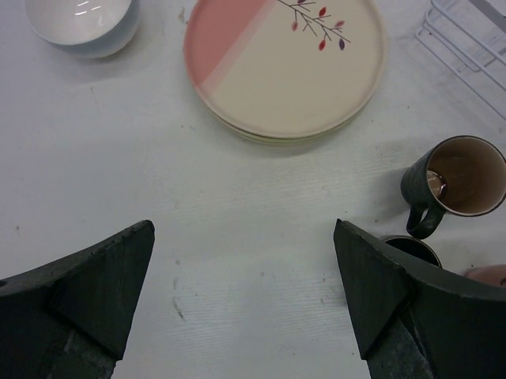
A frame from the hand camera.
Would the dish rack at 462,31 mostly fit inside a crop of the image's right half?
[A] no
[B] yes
[B]
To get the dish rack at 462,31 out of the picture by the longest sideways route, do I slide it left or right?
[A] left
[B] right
[A]
